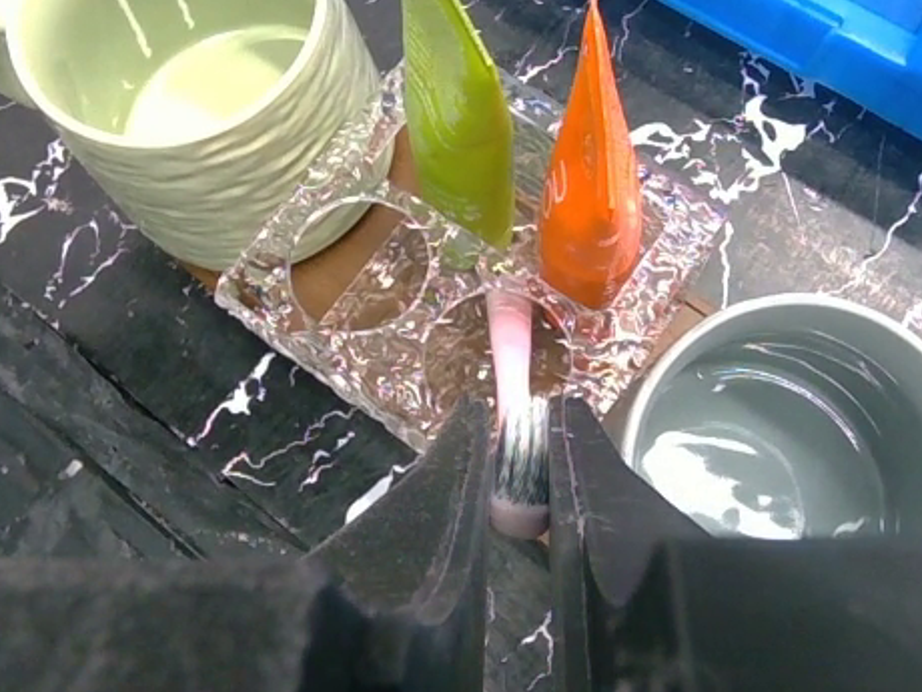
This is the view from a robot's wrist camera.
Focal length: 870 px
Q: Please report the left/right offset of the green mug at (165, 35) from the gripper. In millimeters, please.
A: left by 123
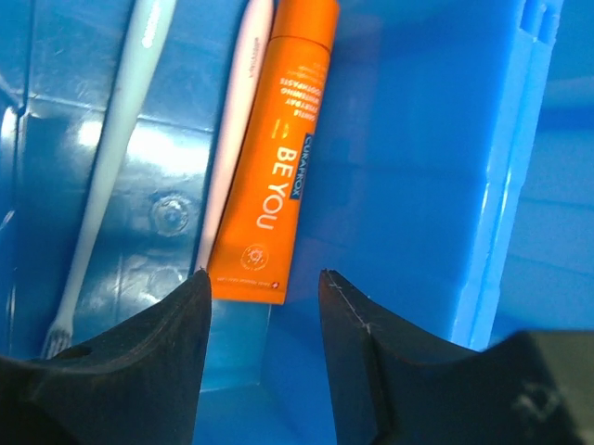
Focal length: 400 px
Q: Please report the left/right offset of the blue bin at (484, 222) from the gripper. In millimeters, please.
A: right by 78
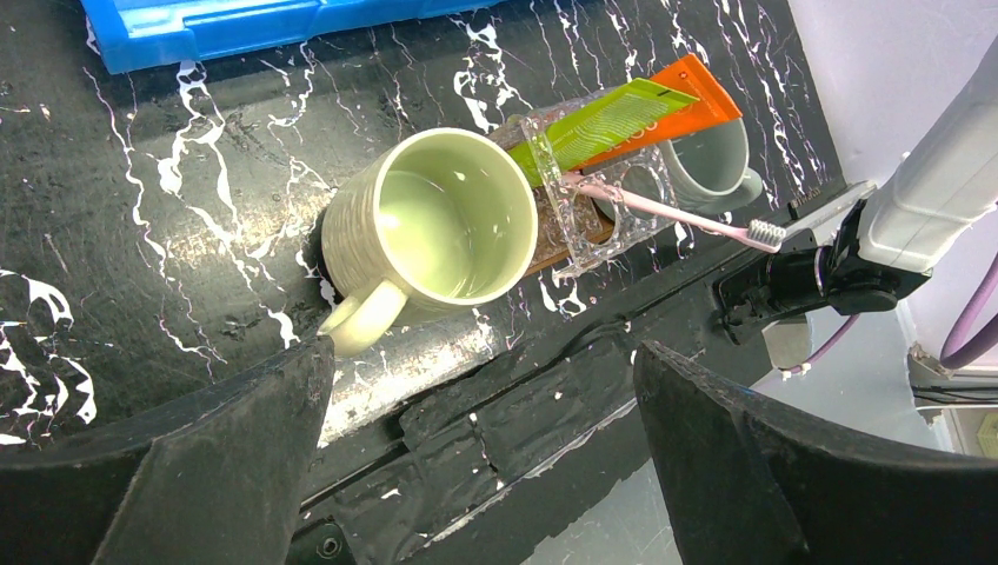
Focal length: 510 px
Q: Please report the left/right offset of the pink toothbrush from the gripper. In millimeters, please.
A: right by 163
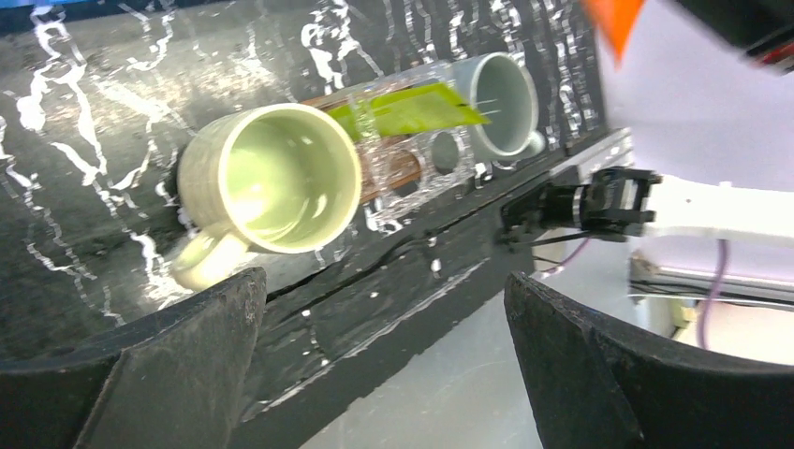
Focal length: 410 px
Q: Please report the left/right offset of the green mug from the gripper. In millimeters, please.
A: left by 90
